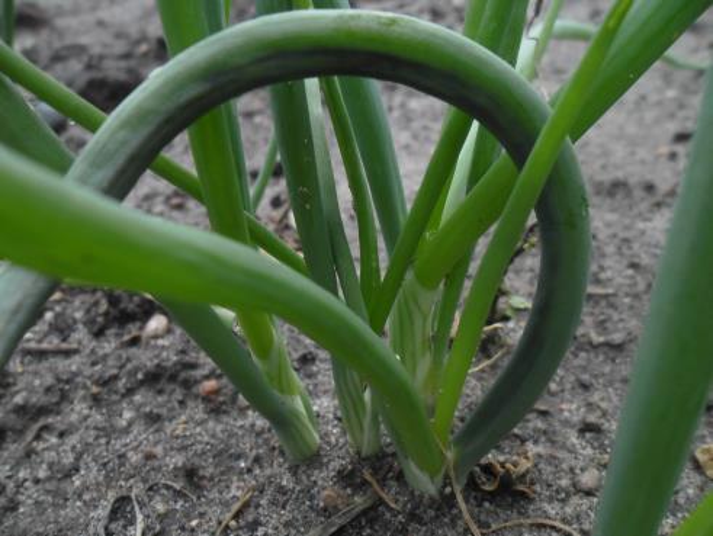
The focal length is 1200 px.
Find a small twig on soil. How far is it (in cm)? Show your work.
Pixel: (532, 525)
Edges: (482, 529), (578, 533)
Span in the image = √((578 − 482)² + (533 − 529)²) = 96 px
Real span ≈ 3.0 cm
Distance = focal length × real span ÷ span in the image = 1200 × 3.0 ÷ 96 = 37.5 cm
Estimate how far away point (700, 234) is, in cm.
27.0
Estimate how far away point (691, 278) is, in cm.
27.3
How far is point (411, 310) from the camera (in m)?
0.365
